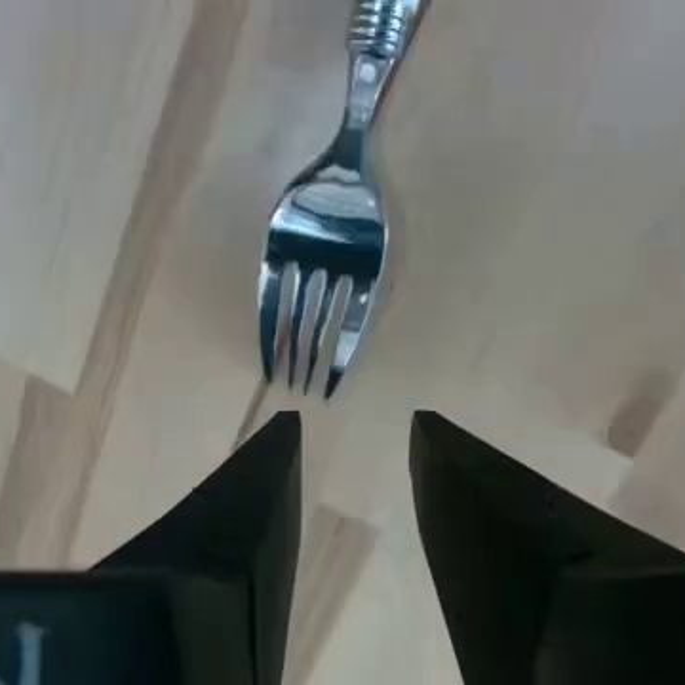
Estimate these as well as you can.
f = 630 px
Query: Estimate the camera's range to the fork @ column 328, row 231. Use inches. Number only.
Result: 5.6
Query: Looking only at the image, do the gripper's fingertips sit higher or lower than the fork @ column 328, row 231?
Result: lower
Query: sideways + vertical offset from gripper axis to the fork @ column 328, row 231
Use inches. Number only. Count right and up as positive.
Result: (-0.3, 1.2)
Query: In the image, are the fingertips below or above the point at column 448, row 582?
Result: above
